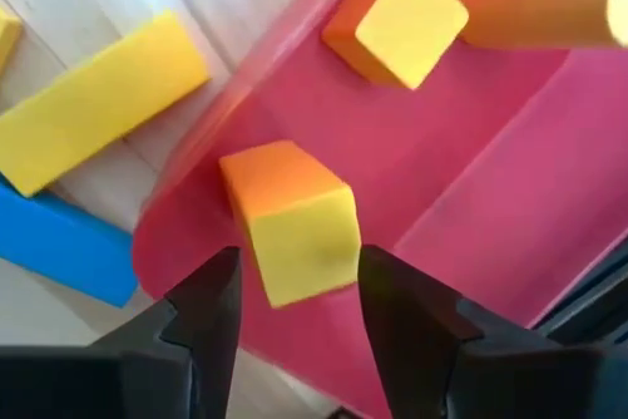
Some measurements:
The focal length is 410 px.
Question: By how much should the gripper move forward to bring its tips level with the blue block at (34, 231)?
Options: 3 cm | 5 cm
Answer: 3 cm

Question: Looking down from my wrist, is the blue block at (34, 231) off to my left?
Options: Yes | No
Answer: Yes

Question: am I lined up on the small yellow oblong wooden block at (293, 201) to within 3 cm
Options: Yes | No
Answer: Yes

